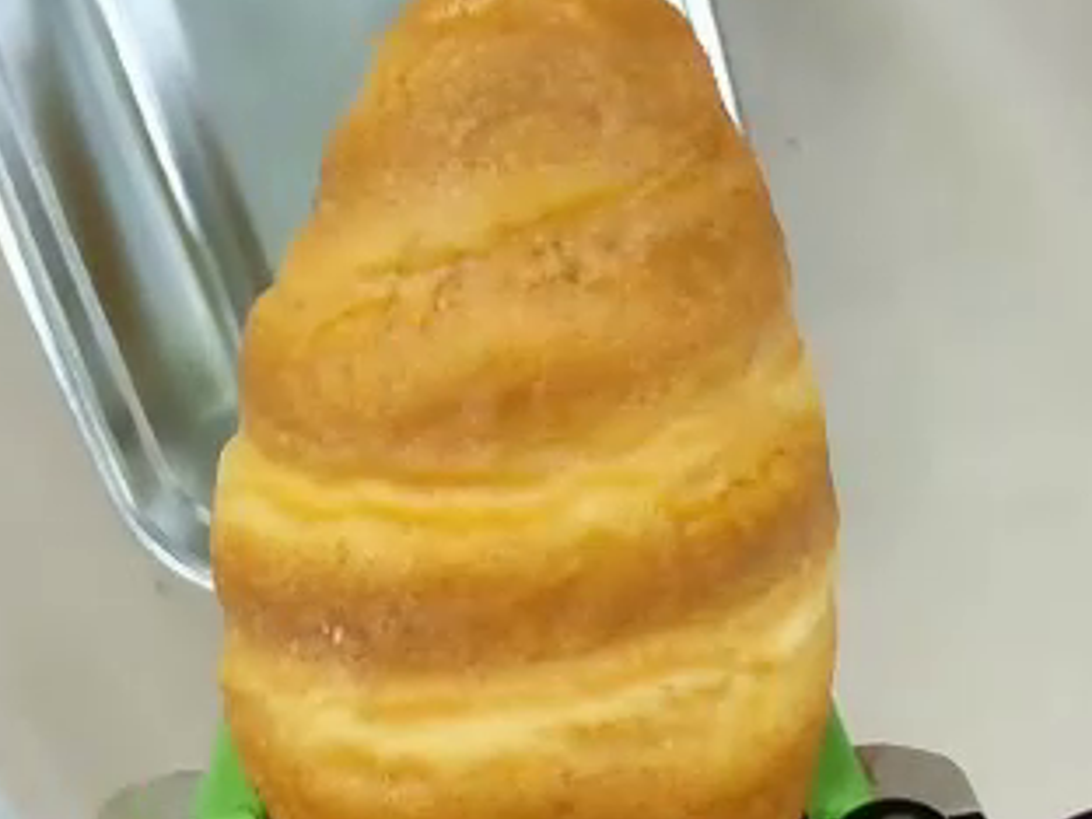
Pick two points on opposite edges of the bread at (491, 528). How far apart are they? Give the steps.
Physical size ≈ 5.4 cm
Edges: (211, 528), (834, 528)
Size in pixels = 834 - 211 = 623 px
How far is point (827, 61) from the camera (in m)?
0.248
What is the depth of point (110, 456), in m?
0.232
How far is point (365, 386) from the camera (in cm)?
10.0
